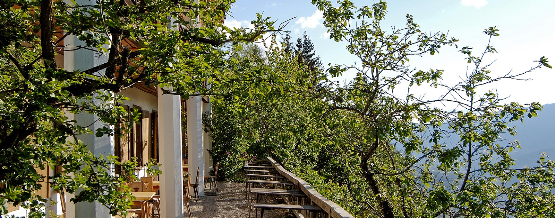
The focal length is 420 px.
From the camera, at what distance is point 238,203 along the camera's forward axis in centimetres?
1036

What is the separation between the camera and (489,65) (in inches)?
219

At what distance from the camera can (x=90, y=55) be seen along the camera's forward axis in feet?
11.9

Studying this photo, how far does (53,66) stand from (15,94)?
0.23 metres

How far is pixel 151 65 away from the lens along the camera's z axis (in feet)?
7.78

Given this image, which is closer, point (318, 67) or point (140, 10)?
point (140, 10)

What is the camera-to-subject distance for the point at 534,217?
5.28 metres

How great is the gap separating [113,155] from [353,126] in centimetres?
352

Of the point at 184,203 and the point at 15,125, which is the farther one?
the point at 184,203

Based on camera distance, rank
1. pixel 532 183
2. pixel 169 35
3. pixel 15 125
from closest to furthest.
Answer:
pixel 15 125 < pixel 169 35 < pixel 532 183

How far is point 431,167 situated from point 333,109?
1538mm

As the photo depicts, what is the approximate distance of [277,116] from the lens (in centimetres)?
1176

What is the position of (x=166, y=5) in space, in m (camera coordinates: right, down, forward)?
(-0.64, -0.60, 2.44)

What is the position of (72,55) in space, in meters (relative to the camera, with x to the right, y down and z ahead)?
(-1.75, -0.45, 3.60)

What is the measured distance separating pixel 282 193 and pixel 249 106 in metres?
5.21

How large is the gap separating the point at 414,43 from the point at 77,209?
4.39 m

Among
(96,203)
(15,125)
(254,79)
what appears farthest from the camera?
(96,203)

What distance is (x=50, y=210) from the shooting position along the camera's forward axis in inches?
137

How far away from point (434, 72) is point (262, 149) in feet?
33.3

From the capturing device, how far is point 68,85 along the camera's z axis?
1.95 metres

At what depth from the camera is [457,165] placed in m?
5.61

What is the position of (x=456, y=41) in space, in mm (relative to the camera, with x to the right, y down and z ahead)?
(2340, -883, 5523)

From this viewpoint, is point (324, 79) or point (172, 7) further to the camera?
point (324, 79)
